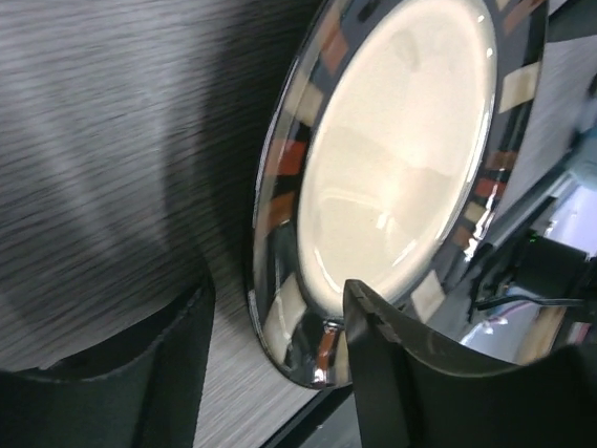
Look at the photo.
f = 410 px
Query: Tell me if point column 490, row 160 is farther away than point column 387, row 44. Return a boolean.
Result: True
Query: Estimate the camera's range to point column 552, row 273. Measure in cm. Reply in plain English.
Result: Looks like 41.7 cm.
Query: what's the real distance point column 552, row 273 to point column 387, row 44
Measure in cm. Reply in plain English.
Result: Somewhere around 36.2 cm.
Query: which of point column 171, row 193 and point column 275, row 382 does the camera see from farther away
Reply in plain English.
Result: point column 275, row 382
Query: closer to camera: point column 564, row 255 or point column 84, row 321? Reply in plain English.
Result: Point column 84, row 321, by the look of it.
